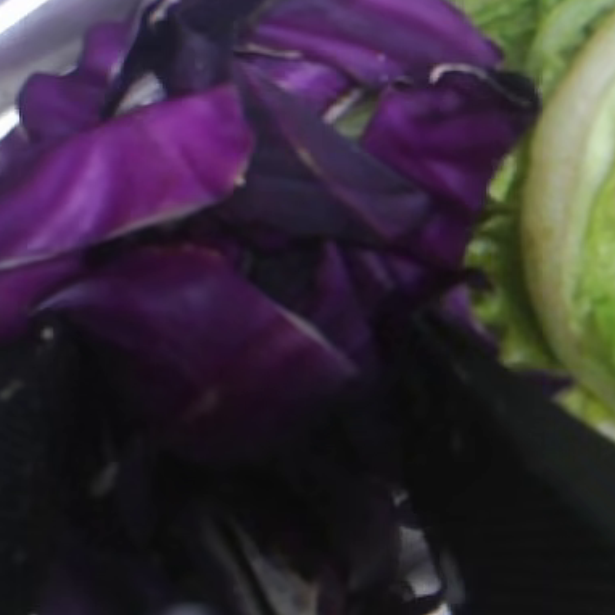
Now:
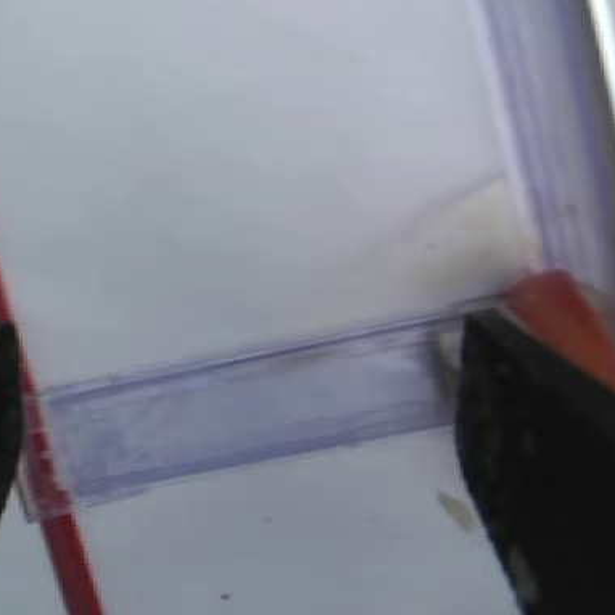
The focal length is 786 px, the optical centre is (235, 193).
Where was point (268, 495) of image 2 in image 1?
out of view
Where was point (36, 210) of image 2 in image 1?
out of view
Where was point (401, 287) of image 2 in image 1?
out of view
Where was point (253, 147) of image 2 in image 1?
out of view
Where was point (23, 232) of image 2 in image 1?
out of view
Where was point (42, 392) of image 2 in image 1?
out of view
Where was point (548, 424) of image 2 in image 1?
on the gripper
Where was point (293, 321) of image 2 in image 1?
out of view
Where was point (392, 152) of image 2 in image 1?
out of view
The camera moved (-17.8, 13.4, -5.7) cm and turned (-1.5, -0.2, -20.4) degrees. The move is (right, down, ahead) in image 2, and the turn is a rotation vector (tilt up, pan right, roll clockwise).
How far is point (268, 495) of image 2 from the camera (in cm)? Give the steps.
In image 1: out of view, so can't triangulate
Depth by eye ≈ 24.4 cm
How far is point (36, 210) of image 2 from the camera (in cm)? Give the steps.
In image 1: out of view, so can't triangulate
Depth by eye ≈ 23.1 cm
